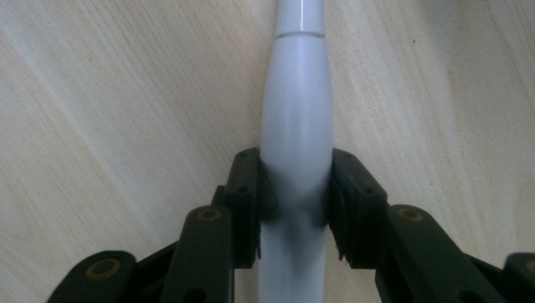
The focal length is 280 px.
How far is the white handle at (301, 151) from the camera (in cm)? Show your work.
Real span ≈ 2.1 cm
Endpoints: (260, 151), (331, 151)
Apparent span = 331 - 260 = 71 px
Depth = focal length * real span / apparent span = 280 * 2.1 / 71 = 8.3 cm
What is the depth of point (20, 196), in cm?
11.6
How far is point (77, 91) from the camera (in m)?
0.105
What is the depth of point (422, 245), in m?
0.056
